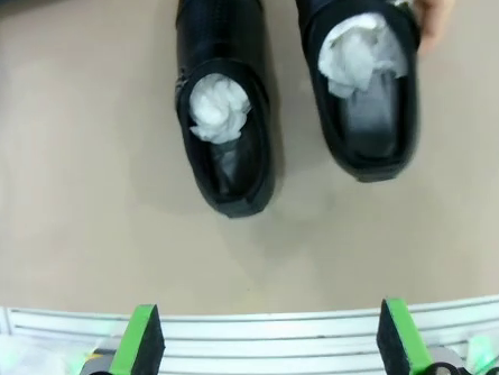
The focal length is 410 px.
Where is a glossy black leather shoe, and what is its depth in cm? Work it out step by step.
Position in the image: (221, 17)
Opposite edges: (177, 82), (264, 77)
Span in the image = √((264 - 177)² + (82 - 77)²) = 87 px
True span ≈ 7.2 cm
Depth = focal length × true span / span in the image = 410 × 7.2 / 87 = 33.9 cm
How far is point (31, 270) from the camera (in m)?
0.447
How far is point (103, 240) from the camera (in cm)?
43.2
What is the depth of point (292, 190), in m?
0.406
